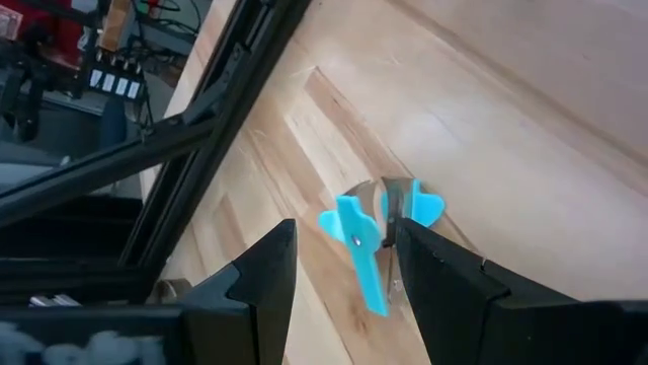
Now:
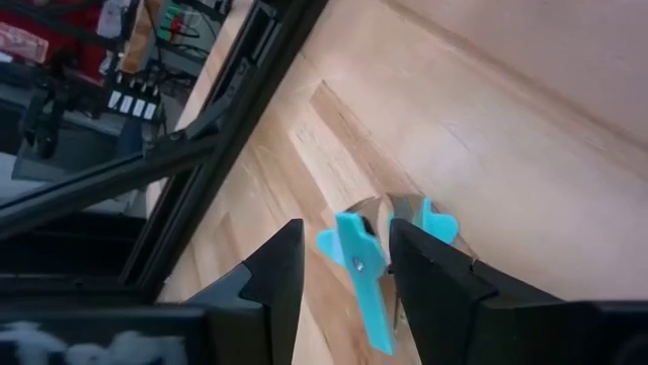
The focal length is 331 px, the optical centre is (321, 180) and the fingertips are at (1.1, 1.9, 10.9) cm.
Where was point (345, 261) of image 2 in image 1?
[345, 238]
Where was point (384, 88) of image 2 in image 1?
[376, 77]
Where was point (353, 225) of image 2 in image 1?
[352, 207]
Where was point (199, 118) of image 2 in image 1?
[195, 102]
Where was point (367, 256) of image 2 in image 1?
[364, 233]
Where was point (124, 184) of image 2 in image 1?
[122, 169]
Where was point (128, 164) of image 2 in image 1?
[126, 150]
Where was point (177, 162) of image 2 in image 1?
[175, 147]
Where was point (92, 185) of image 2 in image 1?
[91, 171]
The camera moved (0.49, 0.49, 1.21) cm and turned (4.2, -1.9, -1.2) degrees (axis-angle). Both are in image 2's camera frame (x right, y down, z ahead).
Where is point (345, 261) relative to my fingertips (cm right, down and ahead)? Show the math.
Match in image 1: (345, 238)
Lens distortion: small
With the camera's turn undone = (345, 238) rotated by (-4.2, 1.9, 1.2) degrees = (355, 264)
Disparity in x = 355 - 345 = 10 px
Pixels from centre = 355 - 321 = 34 px
Depth = (focal length * move right - pixels from centre * move ahead) / disparity = (331 * 0.49 - 34 * 1.21) / 10 = (162.19 - 41.14) / 10 = 121.05 / 10 = 12.1 cm
Right of the camera = (x - centre x) * depth / focal length = (345 - 321) * 12.1 / 331 = 0.9 cm
Down from the camera = (y - centre y) * depth / focal length = (261 - 180) * 12.1 / 331 = 3.0 cm
From the fingertips = (right, down, depth) - fingertips = (0.9, 3.0, 12.1) - (1.1, 1.9, 10.9) = (-0.2, 1.1, 1.2) cm
Between the fingers? maybe
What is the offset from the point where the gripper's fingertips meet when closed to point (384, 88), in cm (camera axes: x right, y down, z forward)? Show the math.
Match in image 1: (376, 77)
Lens distortion: small
With the camera's turn undone = (376, 77) rotated by (-4.2, 1.9, 1.2) degrees = (388, 104)
Disparity in y = 104 - 88 = 16 px
Pixels from centre = 104 - 180 = -76 px
Depth = (focal length * move down - pixels from centre * move ahead) / disparity = (331 * 0.49 - (-76) * 1.21) / 16 = (162.19 - (-91.96)) / 16 = 254.15 / 16 = 15.9 cm
Right of the camera = (x - centre x) * depth / focal length = (384 - 321) * 15.9 / 331 = 3.0 cm
Down from the camera = (y - centre y) * depth / focal length = (88 - 180) * 15.9 / 331 = -4.4 cm
From the fingertips = (right, down, depth) - fingertips = (3.0, -4.4, 15.9) - (1.1, 1.9, 10.9) = (1.9, -6.3, 5.0) cm
Between the fingers? no
